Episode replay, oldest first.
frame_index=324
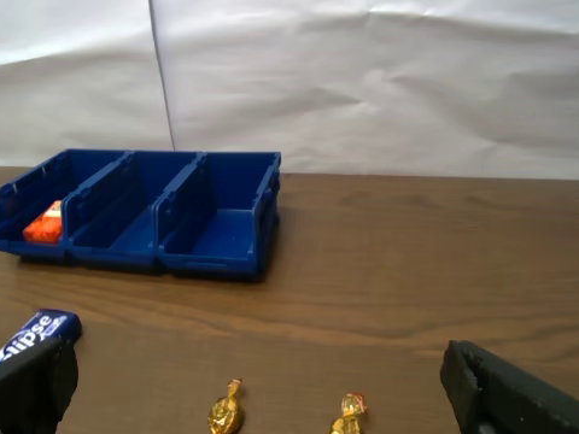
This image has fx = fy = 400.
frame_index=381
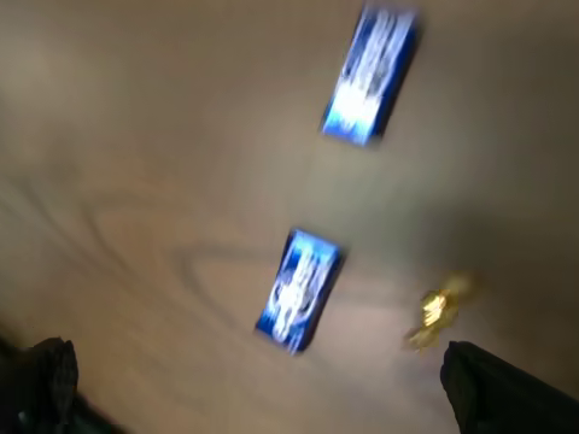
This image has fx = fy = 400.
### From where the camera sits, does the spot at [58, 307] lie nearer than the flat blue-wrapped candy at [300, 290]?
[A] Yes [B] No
[B] No

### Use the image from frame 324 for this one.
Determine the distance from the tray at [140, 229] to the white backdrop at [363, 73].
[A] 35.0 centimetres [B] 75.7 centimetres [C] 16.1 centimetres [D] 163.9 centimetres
[A] 35.0 centimetres

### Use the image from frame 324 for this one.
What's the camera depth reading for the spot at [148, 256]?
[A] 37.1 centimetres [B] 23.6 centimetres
[A] 37.1 centimetres

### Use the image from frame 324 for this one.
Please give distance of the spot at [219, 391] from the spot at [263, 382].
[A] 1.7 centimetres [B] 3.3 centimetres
[B] 3.3 centimetres

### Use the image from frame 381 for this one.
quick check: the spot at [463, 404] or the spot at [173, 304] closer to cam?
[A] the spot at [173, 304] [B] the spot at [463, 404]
[B] the spot at [463, 404]

